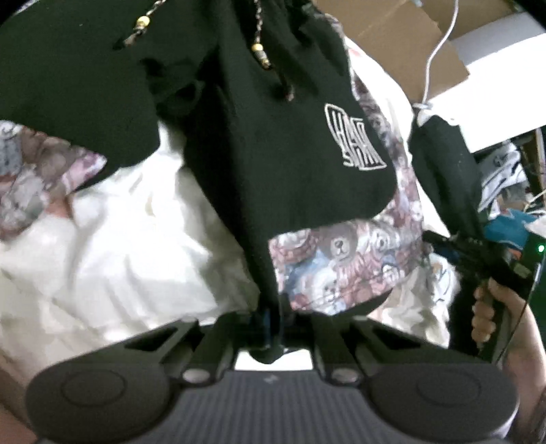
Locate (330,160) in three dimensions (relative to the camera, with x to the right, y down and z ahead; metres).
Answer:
(0.054, -0.072, 0.214)

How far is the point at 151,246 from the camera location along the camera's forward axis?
0.138 metres

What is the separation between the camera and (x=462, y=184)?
0.393m

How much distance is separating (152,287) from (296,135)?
158mm

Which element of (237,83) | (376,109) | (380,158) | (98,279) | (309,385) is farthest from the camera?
(376,109)

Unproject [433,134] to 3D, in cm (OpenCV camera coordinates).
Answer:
(34.1, -22.0, 41.0)

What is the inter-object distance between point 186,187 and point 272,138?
0.244 ft

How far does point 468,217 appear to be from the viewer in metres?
0.394

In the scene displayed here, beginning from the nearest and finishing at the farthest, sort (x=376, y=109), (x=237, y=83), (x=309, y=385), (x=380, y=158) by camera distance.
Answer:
(x=309, y=385), (x=237, y=83), (x=380, y=158), (x=376, y=109)

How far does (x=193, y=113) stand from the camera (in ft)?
0.502

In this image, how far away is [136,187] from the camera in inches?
5.39

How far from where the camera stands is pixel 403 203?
0.289 metres

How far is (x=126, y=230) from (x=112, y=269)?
0.024m

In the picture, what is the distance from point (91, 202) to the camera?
119 mm

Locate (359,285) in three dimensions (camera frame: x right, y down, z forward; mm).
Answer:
(77, 39, 204)

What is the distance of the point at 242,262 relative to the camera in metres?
0.168

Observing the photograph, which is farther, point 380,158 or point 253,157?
point 380,158

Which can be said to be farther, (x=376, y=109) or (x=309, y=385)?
(x=376, y=109)

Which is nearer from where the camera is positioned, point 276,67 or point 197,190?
point 197,190

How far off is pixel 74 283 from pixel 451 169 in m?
0.570

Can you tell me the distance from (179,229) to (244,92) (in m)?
0.111

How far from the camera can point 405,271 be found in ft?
0.837

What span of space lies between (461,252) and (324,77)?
0.945 feet
